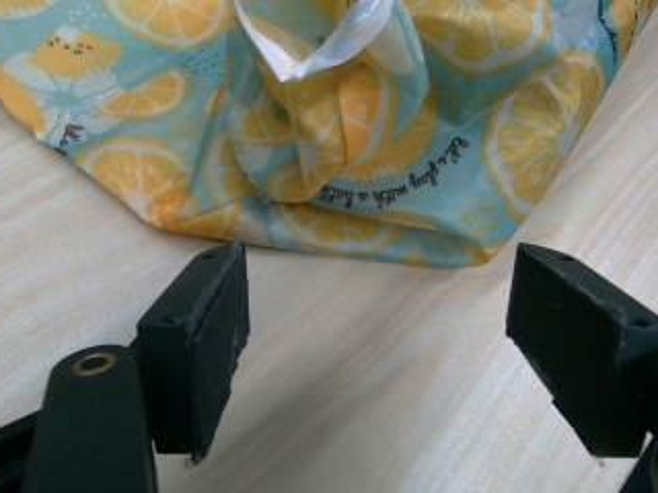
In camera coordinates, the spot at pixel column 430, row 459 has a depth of 14 cm.
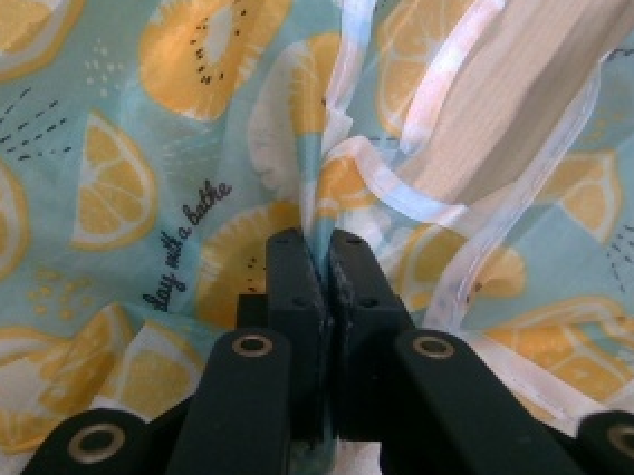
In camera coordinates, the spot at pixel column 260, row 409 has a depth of 6 cm.
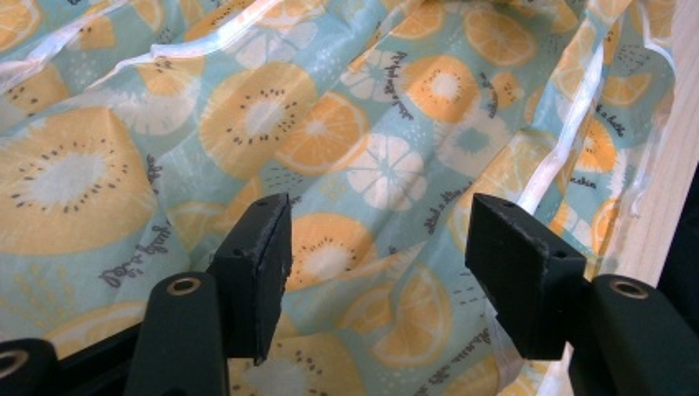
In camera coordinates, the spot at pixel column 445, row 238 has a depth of 13 cm.
